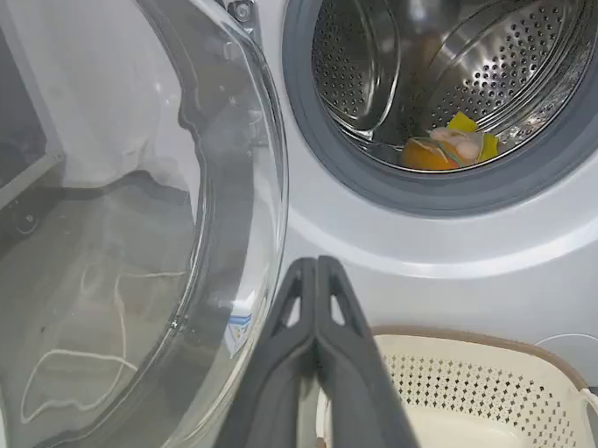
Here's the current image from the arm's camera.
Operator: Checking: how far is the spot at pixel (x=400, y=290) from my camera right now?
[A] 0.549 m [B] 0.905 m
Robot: [A] 0.549 m
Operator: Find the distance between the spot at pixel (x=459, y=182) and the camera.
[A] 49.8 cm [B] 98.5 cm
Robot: [A] 49.8 cm
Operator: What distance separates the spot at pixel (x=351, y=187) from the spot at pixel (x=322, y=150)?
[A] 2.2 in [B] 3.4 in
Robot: [A] 2.2 in
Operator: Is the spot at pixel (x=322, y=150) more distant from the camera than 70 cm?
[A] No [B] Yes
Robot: [A] No
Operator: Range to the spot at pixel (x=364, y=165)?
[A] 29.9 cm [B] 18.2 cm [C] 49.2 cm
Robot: [C] 49.2 cm
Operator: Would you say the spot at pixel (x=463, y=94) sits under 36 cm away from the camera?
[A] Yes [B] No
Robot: [B] No
